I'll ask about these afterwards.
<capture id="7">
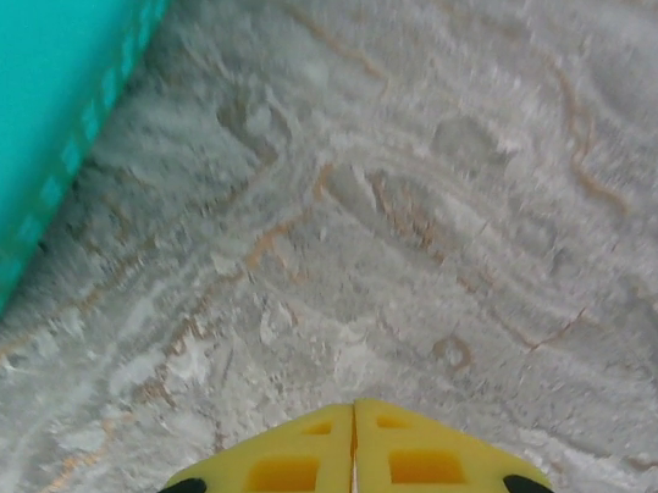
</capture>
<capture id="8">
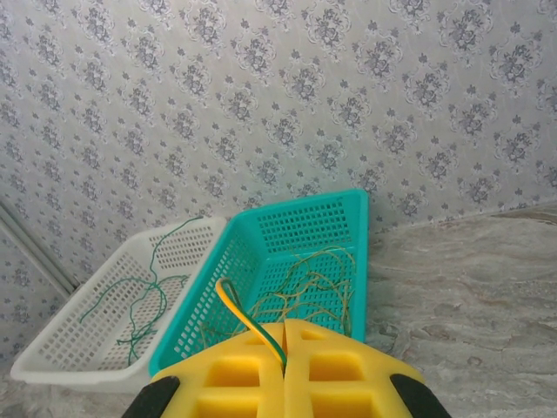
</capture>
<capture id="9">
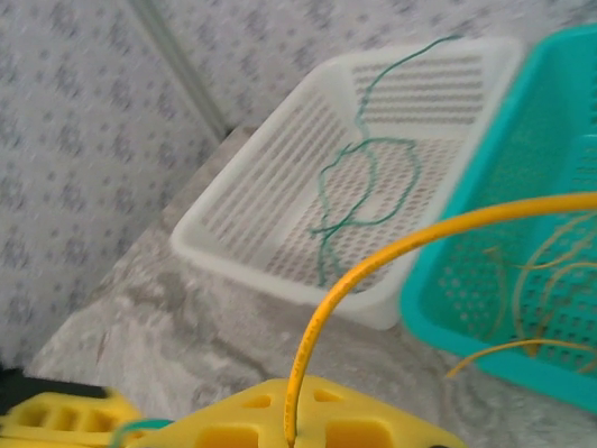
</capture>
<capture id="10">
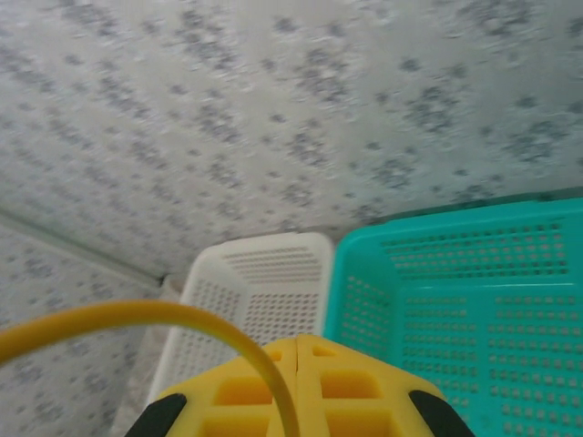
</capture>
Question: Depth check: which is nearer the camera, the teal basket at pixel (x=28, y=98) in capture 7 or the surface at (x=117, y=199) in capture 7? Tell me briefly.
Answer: Going with the teal basket at pixel (x=28, y=98) in capture 7.

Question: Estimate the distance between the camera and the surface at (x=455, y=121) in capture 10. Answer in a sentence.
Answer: It's roughly 272 mm from the lens.

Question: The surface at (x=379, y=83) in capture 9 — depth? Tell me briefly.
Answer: Around 567 mm.

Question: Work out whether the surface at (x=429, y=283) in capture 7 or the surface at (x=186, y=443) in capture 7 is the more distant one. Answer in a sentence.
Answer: I think the surface at (x=429, y=283) in capture 7.

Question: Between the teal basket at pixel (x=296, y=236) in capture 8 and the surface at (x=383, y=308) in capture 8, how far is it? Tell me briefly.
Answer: ~217 mm

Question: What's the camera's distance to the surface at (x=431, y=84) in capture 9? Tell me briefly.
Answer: Estimated at 525 mm.

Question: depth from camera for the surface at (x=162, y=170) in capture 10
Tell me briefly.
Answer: Somewhere near 420 mm.

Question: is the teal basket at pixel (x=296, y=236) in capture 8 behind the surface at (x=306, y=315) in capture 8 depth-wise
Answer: yes

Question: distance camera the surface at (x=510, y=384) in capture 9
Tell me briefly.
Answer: About 325 mm.

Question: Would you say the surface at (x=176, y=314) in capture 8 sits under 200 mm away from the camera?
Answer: no

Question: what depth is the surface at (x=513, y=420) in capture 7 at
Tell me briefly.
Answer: About 166 mm.

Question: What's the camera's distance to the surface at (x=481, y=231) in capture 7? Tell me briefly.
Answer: Depth: 174 mm.

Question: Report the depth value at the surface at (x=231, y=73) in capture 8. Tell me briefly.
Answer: Roughly 546 mm.

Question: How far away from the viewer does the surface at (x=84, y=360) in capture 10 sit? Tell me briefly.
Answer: Around 712 mm.

